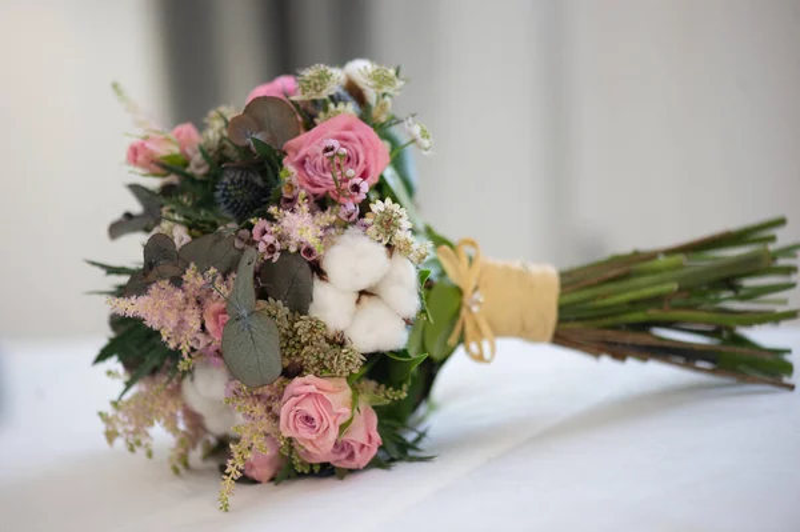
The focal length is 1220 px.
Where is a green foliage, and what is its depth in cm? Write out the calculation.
Location: (250, 332)
Edges: (244, 251), (256, 386)
Size in pixels = √((256 − 244)² + (386 − 251)²) = 136 px
Physical size ≈ 6.1 cm
Depth = focal length × physical size ÷ size in pixels = 1220 × 6.1 ÷ 136 = 54.7 cm
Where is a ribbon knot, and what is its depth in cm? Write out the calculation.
Location: (468, 300)
Edges: (459, 242), (480, 362)
Size in pixels = √((480 − 459)² + (362 − 242)²) = 122 px
Physical size ≈ 6.8 cm
Depth = focal length × physical size ÷ size in pixels = 1220 × 6.8 ÷ 122 = 68.0 cm
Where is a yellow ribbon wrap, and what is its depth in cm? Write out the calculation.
Location: (500, 299)
Edges: (436, 252), (555, 328)
Size in pixels = √((555 − 436)² + (328 − 252)²) = 141 px
Physical size ≈ 8.0 cm
Depth = focal length × physical size ÷ size in pixels = 1220 × 8.0 ÷ 141 = 69.2 cm
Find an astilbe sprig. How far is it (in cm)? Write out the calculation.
Location: (250, 431)
Edges: (223, 510), (264, 387)
Size in pixels = √((264 − 223)² + (510 − 387)²) = 130 px
Physical size ≈ 6.0 cm
Depth = focal length × physical size ÷ size in pixels = 1220 × 6.0 ÷ 130 = 56.3 cm
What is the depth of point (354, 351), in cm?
56.1
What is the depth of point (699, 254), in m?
0.748
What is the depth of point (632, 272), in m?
0.725
